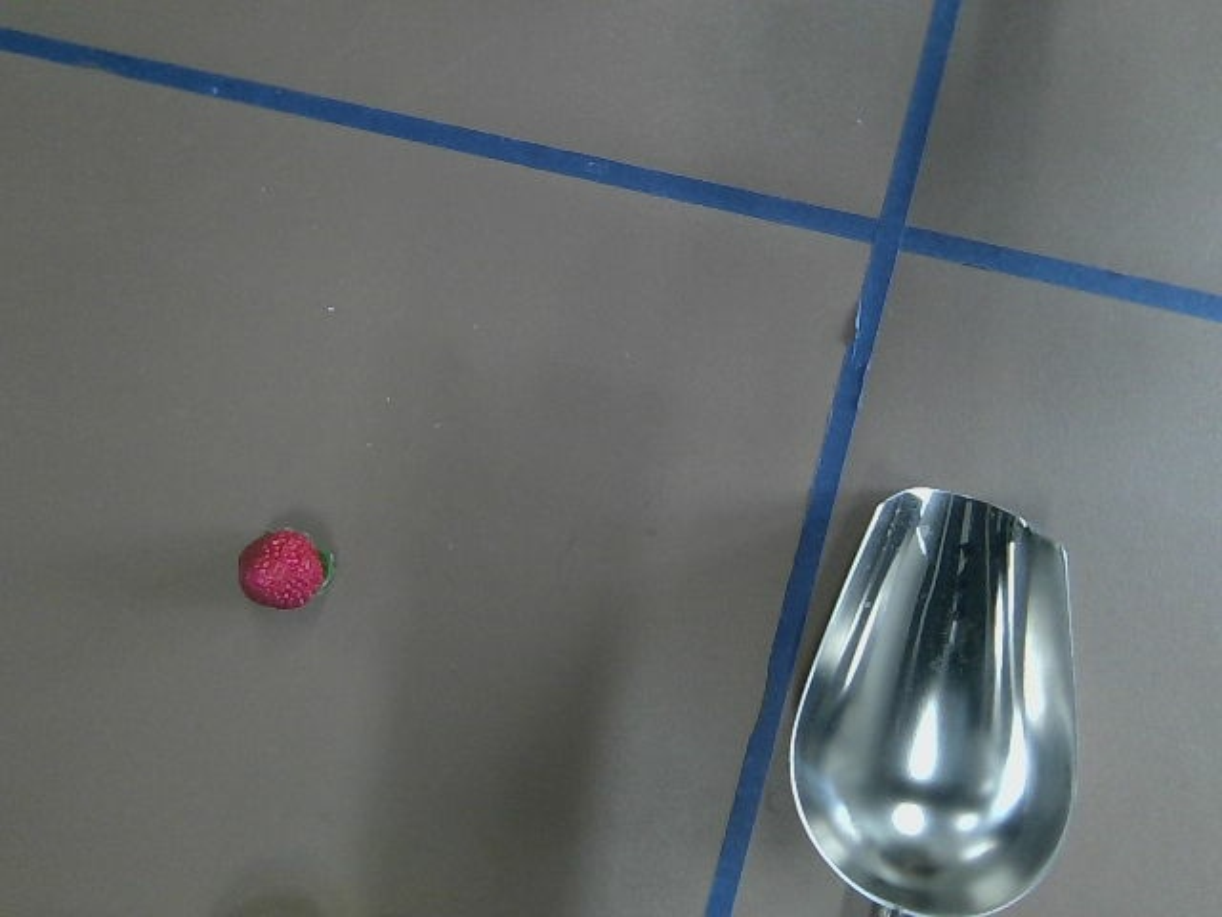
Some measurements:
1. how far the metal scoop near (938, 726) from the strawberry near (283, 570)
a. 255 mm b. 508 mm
a
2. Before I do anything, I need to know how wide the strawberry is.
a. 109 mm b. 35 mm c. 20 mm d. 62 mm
b
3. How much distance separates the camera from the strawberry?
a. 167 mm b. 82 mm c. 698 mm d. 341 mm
d
